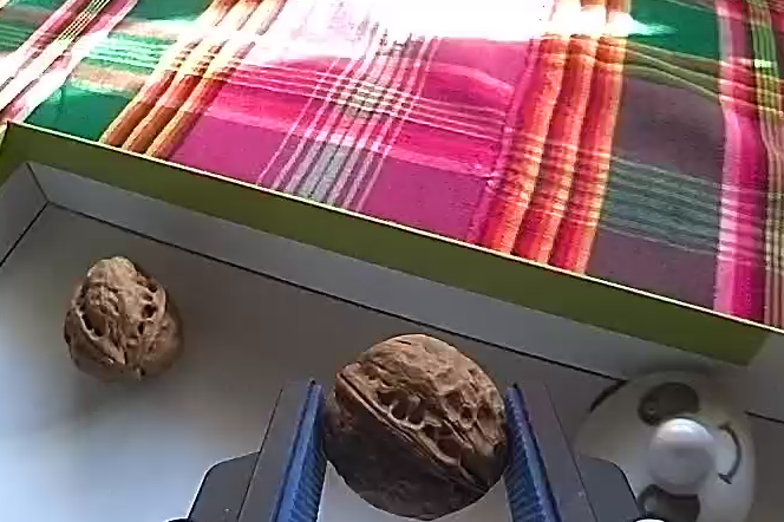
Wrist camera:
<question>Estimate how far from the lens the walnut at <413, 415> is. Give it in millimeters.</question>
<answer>105 mm from the camera.</answer>
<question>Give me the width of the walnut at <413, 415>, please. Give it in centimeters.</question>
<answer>2.8 cm wide.</answer>
